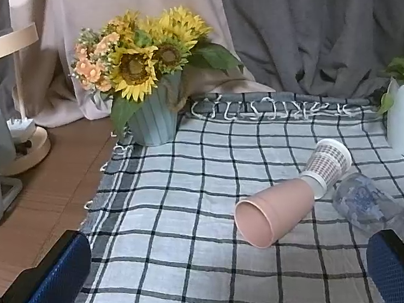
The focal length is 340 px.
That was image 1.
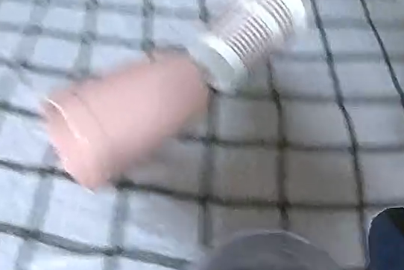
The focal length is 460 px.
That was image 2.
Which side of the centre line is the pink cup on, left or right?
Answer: left
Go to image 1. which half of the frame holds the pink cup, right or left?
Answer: right
